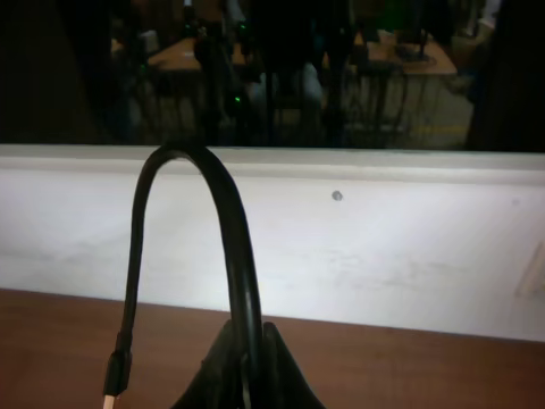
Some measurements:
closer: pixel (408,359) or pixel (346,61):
pixel (346,61)
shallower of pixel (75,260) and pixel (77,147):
pixel (77,147)
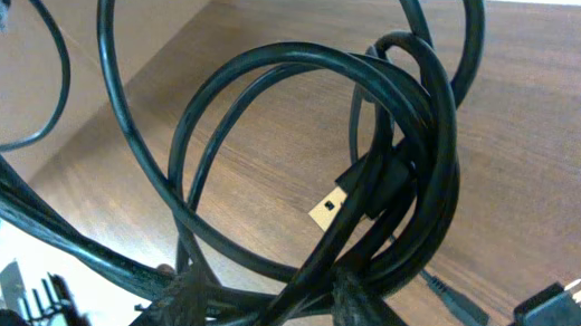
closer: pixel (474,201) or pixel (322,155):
pixel (474,201)
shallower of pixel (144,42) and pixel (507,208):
pixel (507,208)
